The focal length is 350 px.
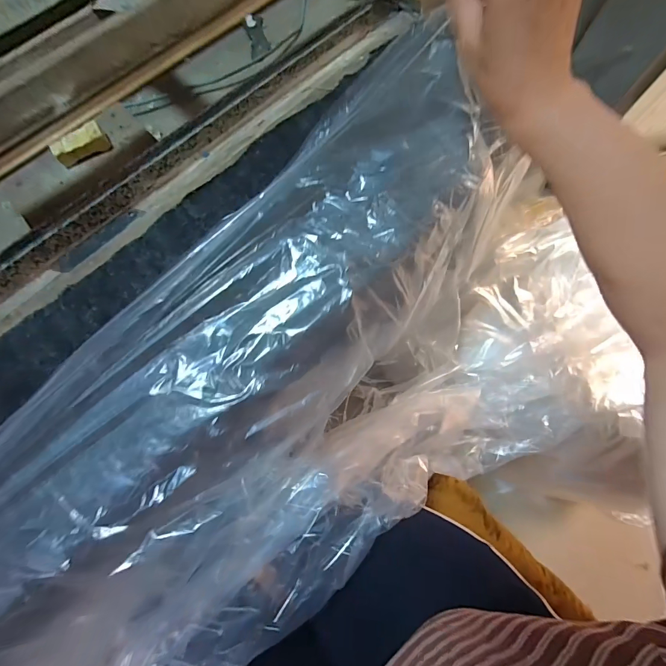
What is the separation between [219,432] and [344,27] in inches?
17.65

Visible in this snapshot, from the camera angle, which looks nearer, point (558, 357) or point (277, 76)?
point (277, 76)

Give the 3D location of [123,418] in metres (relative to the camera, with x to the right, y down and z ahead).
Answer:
(-0.178, 0.073, 0.294)

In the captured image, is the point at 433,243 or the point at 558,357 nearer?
the point at 433,243

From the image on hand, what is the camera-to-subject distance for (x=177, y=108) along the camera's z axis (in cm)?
39.3

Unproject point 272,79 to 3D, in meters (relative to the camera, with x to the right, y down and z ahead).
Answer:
(-0.064, -0.268, 0.367)

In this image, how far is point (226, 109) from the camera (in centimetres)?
35.7

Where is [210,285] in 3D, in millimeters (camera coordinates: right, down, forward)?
(-113, -44, 321)

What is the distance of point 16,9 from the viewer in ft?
1.14

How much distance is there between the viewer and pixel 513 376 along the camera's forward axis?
0.64 meters

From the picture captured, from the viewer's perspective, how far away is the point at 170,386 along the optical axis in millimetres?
302

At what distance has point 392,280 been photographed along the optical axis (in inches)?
13.44

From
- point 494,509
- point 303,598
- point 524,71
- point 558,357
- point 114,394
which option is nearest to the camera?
point 524,71

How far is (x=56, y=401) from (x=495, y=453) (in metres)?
0.68

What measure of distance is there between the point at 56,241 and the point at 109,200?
62mm

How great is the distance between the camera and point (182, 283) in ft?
1.01

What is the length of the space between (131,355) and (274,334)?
125 mm

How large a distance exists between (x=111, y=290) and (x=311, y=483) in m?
0.28

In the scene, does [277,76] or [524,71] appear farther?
[277,76]

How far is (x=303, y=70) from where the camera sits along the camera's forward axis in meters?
0.38

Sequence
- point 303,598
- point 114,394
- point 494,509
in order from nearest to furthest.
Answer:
point 114,394
point 303,598
point 494,509

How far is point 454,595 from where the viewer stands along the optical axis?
1.264 ft

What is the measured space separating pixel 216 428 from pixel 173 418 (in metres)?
0.04
